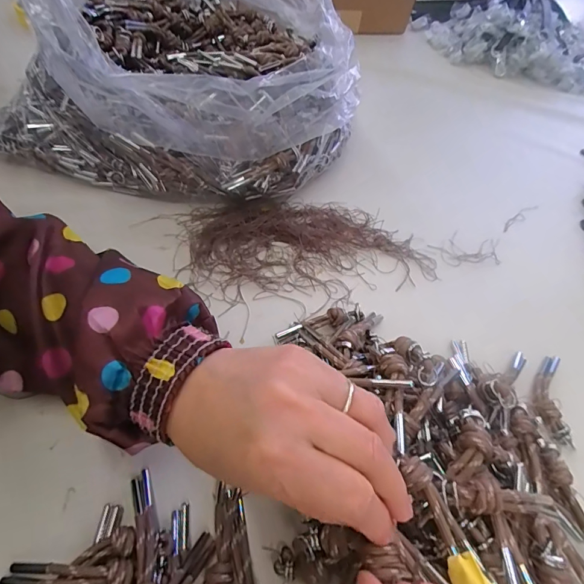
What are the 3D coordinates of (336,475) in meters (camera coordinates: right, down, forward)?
(0.018, 0.073, 0.167)

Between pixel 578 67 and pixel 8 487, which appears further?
pixel 578 67

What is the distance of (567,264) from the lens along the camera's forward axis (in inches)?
17.93

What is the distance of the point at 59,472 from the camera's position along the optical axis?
0.262 metres

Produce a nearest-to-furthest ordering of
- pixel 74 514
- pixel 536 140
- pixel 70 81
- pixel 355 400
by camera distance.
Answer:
1. pixel 355 400
2. pixel 74 514
3. pixel 70 81
4. pixel 536 140

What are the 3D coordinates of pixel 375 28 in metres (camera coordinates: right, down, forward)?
(0.169, -0.541, 0.773)

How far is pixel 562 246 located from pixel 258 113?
1.274ft

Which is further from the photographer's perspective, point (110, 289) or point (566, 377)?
point (566, 377)

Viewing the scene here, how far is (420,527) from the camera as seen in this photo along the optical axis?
0.768 feet

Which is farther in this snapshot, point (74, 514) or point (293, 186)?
point (293, 186)

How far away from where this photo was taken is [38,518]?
24.6 centimetres

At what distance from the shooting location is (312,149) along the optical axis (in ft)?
1.376

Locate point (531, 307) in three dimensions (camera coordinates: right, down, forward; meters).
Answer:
(0.242, 0.014, 0.409)

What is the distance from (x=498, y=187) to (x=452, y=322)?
0.243 meters

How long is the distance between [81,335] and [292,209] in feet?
0.893

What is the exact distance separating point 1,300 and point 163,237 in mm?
163

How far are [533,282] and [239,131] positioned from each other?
1.138ft

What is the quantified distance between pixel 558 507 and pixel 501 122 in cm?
52.9

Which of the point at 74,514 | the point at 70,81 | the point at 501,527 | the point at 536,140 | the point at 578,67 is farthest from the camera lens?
the point at 578,67

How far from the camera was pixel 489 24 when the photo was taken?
0.733 metres

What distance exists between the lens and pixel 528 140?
589 millimetres

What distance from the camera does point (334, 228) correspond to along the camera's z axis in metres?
0.419

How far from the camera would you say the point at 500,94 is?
0.665 metres
